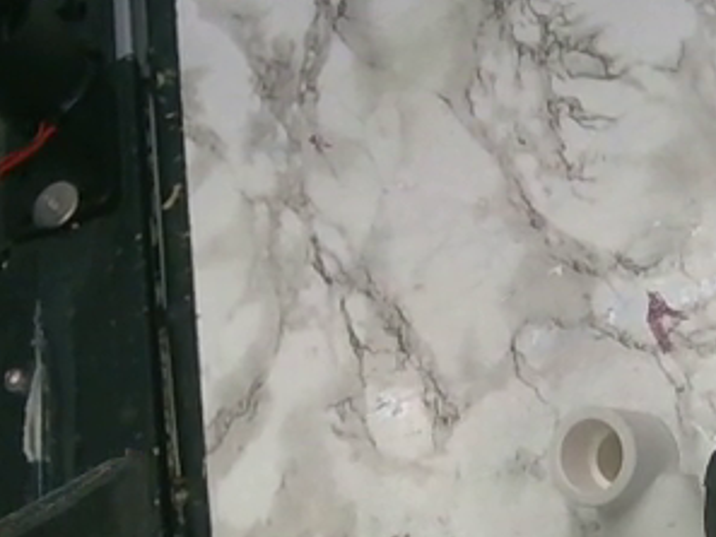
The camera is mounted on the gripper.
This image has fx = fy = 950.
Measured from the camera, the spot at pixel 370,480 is 15.3 in away.
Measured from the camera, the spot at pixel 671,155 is 15.9 in away.
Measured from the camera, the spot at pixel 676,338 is 14.2 in away.
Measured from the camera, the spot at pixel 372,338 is 16.6 in away.
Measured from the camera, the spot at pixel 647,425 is 12.0 in away.
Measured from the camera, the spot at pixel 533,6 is 18.7 in away.
